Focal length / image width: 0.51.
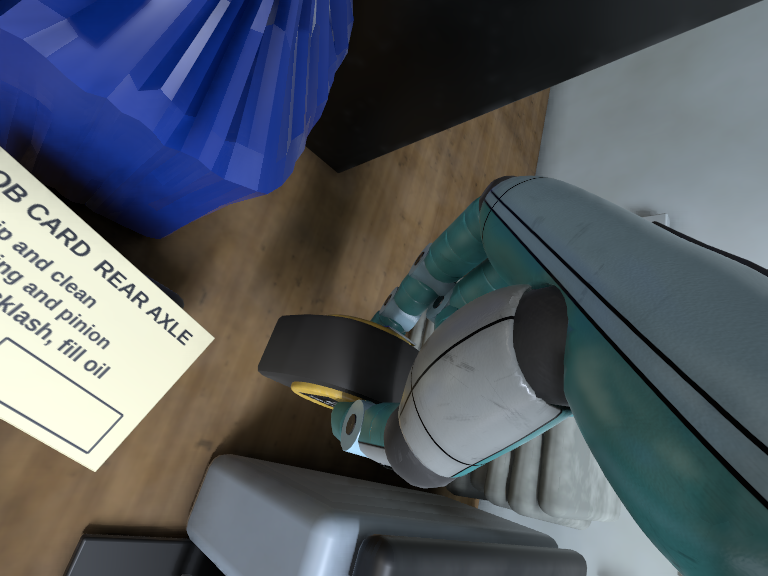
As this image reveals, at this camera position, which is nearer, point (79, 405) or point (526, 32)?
point (79, 405)

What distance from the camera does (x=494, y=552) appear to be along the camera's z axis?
0.882 ft

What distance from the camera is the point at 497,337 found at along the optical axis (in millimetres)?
87

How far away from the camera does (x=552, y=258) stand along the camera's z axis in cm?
9.1

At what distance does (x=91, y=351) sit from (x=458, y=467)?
0.166 meters

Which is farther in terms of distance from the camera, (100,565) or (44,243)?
(100,565)

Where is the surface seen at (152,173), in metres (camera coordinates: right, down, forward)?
(-0.111, -0.055, 0.194)

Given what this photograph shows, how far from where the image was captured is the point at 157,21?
13.6cm

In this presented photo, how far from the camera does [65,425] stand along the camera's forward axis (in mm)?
171

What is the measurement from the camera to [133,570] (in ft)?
0.852

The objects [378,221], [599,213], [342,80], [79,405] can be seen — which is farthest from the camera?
[378,221]

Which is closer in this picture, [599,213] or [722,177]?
[599,213]

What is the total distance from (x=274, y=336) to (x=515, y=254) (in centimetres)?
13.8

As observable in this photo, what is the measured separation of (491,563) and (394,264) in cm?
29.6

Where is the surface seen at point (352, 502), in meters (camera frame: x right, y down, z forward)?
(-0.020, 0.134, 0.253)

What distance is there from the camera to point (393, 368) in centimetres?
18.2

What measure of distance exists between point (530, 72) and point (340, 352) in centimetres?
21.2

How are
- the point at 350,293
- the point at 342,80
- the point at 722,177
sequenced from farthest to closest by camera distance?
the point at 722,177, the point at 350,293, the point at 342,80

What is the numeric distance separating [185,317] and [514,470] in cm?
26.9

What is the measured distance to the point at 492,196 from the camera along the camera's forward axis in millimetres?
130

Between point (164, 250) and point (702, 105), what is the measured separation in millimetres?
743

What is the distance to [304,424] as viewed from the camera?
1.212 feet

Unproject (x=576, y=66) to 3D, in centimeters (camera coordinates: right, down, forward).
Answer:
(11.5, -13.3, 24.3)
